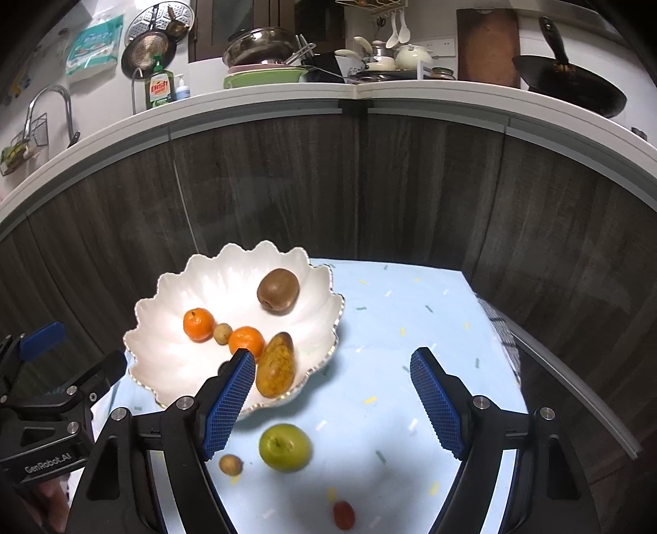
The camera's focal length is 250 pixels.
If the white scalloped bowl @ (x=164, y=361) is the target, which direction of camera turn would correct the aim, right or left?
Left
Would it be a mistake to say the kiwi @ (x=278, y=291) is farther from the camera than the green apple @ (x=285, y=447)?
No
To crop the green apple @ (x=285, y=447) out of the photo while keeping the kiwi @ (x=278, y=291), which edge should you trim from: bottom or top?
Bottom
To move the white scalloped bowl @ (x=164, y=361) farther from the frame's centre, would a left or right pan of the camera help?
Right
